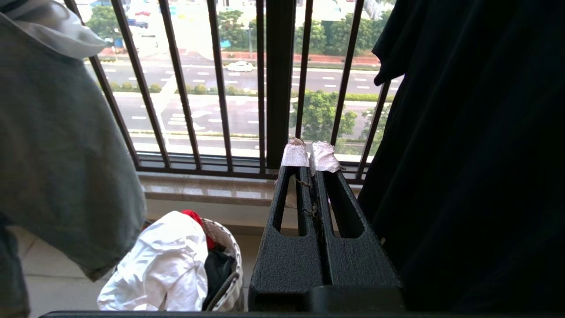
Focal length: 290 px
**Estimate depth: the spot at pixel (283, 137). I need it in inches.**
About 44.6 in

